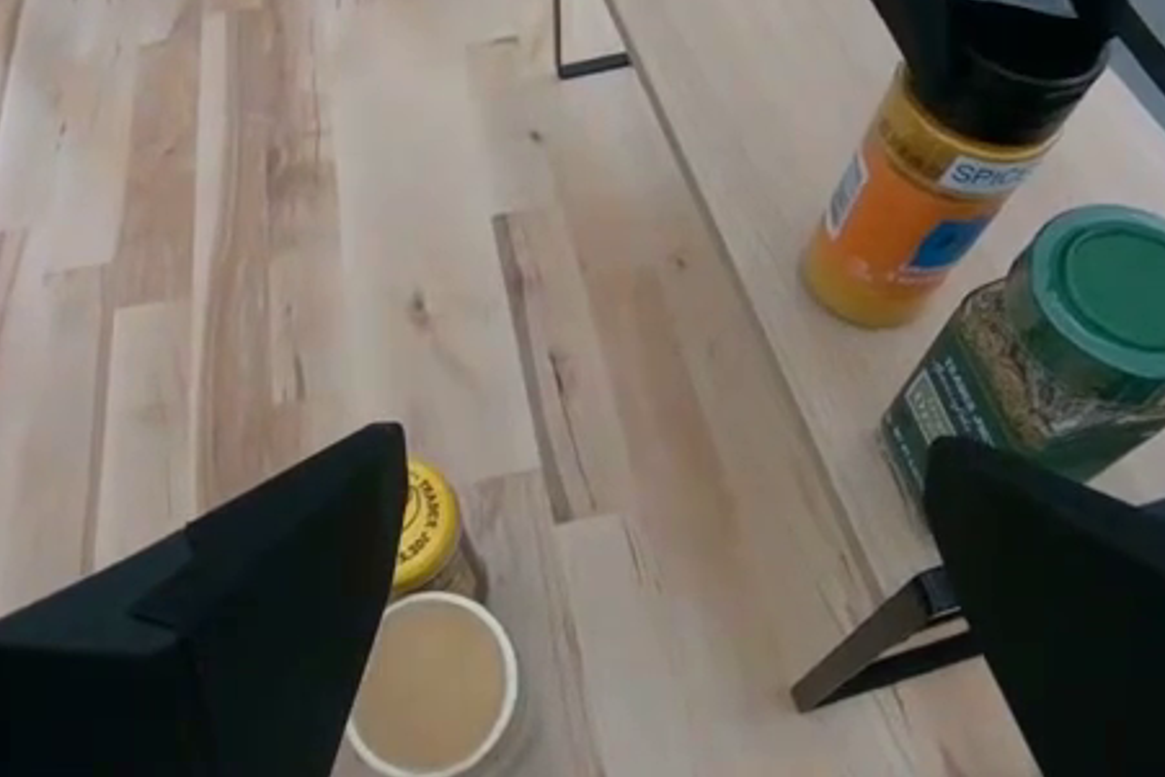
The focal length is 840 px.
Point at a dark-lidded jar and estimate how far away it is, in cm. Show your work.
Location: (1068, 360)
Edge pixels: (982, 286), (1132, 447)
Size in the image = √((1132 - 982)² + (447 - 286)²) = 220 px
True size ≈ 5.0 cm
Distance from the camera = focal length × true size / size in the image = 840 × 5.0 / 220 = 19.1 cm
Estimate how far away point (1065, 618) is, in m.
0.080
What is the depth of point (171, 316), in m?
0.476
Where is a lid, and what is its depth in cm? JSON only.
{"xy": [1124, 295], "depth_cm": 17.7}
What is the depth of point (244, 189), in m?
0.525
